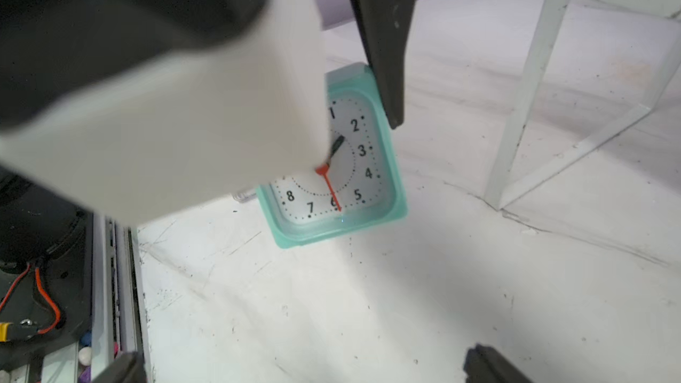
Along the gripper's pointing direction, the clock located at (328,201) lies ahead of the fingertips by 7.1 centimeters.
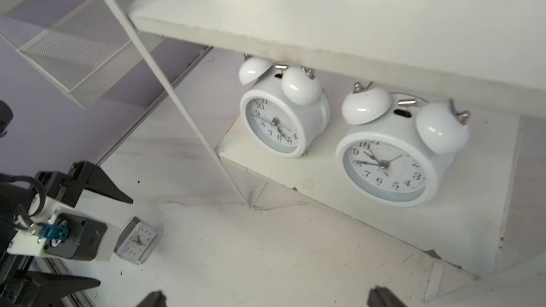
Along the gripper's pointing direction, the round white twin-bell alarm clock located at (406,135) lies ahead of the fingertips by 10.7 centimeters.
